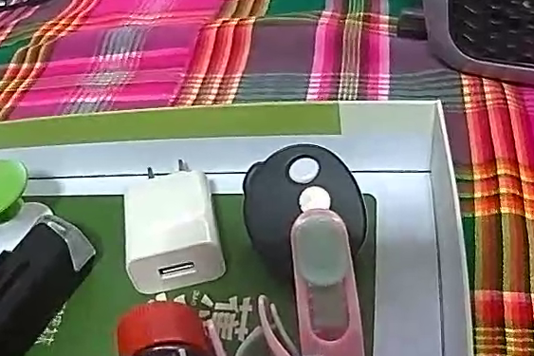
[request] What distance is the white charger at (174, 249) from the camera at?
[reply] The camera is 0.192 meters from the white charger at (174, 249).
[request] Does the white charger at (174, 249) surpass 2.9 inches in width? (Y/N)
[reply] N
